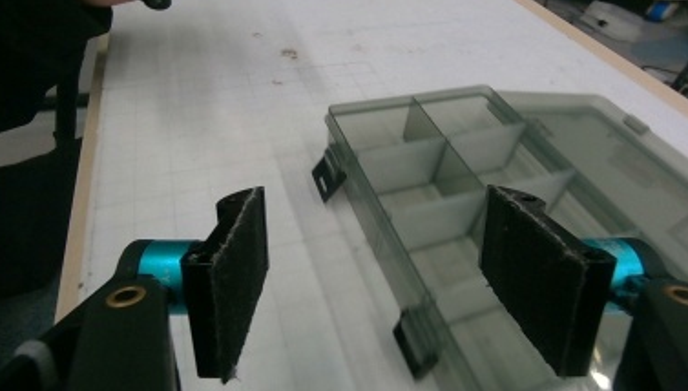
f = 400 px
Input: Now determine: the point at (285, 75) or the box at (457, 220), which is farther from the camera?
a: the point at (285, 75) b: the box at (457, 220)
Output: a
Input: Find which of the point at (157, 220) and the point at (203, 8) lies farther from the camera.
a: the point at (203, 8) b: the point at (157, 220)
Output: a
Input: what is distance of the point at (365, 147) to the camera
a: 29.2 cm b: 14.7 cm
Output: a
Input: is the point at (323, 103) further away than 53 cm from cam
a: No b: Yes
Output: a
